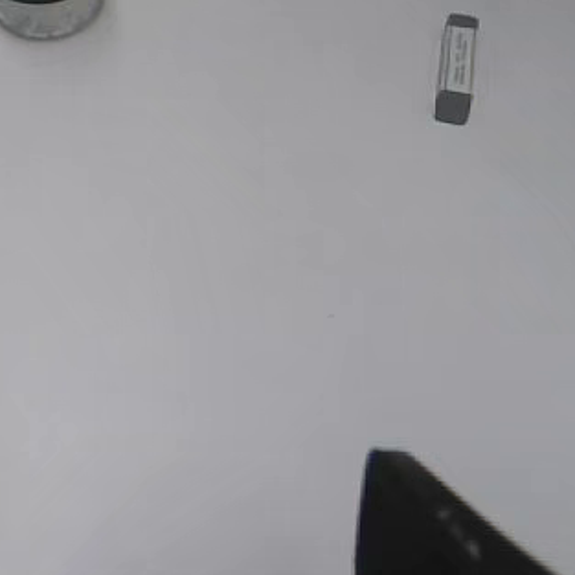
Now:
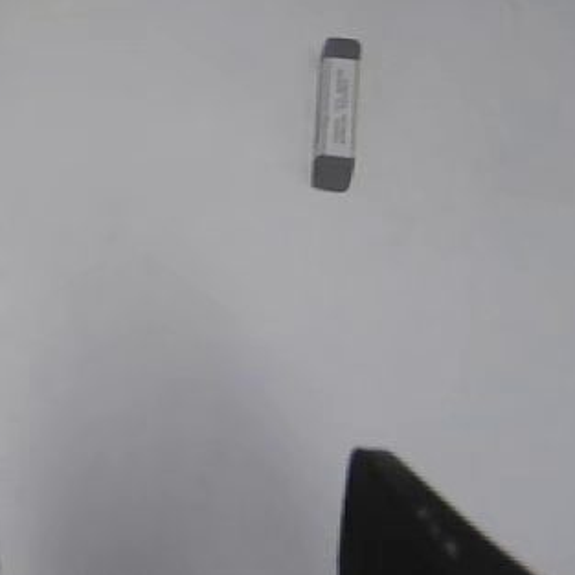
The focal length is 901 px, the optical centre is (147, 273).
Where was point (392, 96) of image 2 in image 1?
[504, 63]
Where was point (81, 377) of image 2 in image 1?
[224, 229]
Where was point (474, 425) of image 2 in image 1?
out of view
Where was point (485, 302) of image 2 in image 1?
out of view
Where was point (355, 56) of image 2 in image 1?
[473, 26]
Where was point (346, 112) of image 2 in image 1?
[465, 63]
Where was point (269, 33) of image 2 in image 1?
[400, 14]
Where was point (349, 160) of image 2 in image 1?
[468, 96]
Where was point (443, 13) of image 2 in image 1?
[550, 12]
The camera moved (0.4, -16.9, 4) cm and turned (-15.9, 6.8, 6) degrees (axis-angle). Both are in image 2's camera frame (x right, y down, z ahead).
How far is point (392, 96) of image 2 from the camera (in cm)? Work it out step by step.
Same point in image 1: (504, 63)
Lens distortion: small
With the camera's turn undone = (504, 63) rotated by (15.9, -6.8, -6) degrees = (379, -247)
Disparity in y = -247 − 96 = -343 px
Pixels from centre = -247 − 273 = -520 px
Depth = (focal length × move down − pixels from centre × move ahead) ÷ disparity = (901 × (-16.9) − (-520) × 4) ÷ (-343) = (-15226.9 − (-2080)) ÷ (-343) = -13146.9 ÷ (-343) = 38.3 cm
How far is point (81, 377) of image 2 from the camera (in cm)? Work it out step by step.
Same point in image 1: (224, 229)
Lens distortion: small
With the camera's turn undone = (224, 229) rotated by (15.9, -6.8, -6) degrees = (99, -34)
Disparity in y = -34 − 377 = -411 px
Pixels from centre = -34 − 273 = -307 px
Depth = (focal length × move down − pixels from centre × move ahead) ÷ disparity = (901 × (-16.9) − (-307) × 4) ÷ (-411) = (-15226.9 − (-1228)) ÷ (-411) = -13998.9 ÷ (-411) = 34.1 cm
